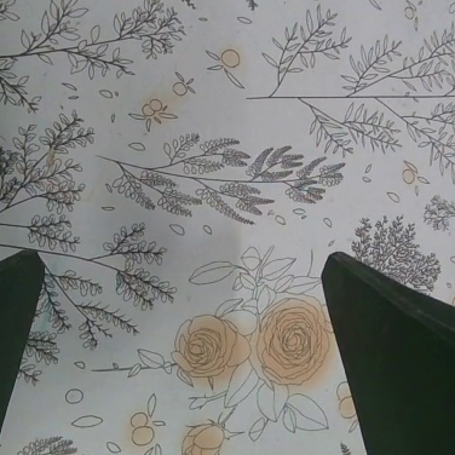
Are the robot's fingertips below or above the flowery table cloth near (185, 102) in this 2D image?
Below.
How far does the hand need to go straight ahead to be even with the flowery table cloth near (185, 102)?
Roughly 3.0 in.
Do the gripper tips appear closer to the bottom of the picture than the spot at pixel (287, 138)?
Yes.
